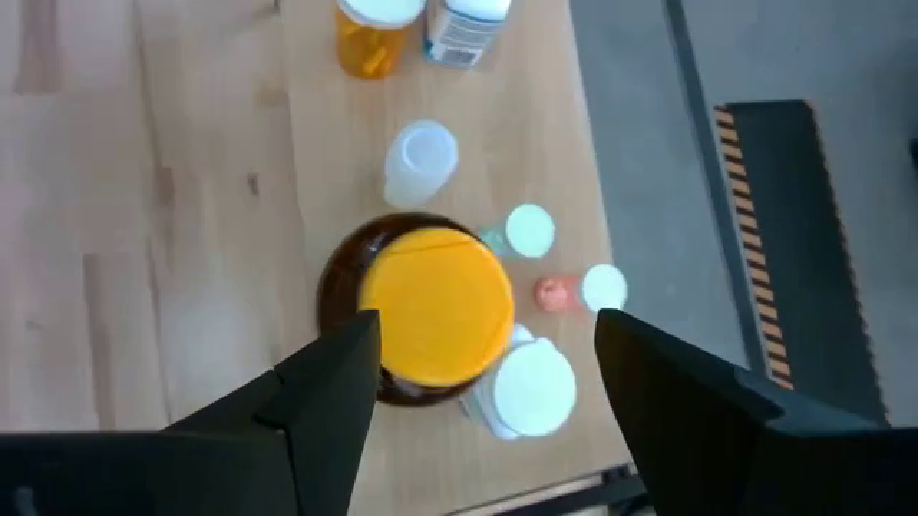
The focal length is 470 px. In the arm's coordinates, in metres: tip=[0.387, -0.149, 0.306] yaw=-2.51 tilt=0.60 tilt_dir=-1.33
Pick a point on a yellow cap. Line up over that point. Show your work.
Yellow cap: pixel (435, 287)
Spot straight below the gripper: (464, 339)
Offset right in the picture ≈ -0.010 m
Offset up in the picture ≈ 0.016 m
Picture right, in the arm's axes = (cos(yaw), sin(yaw)) = (cos(-2.51), sin(-2.51)) = (-0.807, -0.590)
Picture up, in the arm's axes = (-sin(yaw), cos(yaw)) = (0.590, -0.807)
Move = offset right × picture right + offset up × picture up = -0.010 × (-0.807, -0.590) + 0.016 × (0.590, -0.807) = (0.018, -0.007) m
Goal = tip + move = (0.387, -0.149) + (0.018, -0.007) = (0.405, -0.156) m
Length of the move = √(0.018² + (-0.007)²) = 0.019 m
Lined up before the move (within 0.02 m)? 0.019 < 0.02, so yes
